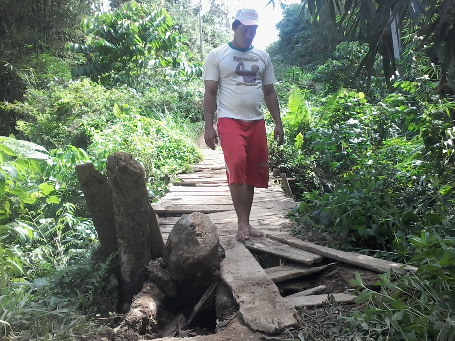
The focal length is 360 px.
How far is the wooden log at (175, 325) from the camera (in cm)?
244.7
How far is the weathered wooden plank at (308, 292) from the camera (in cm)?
227.3
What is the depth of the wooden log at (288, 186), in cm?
502.7
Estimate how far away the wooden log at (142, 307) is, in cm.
235.5
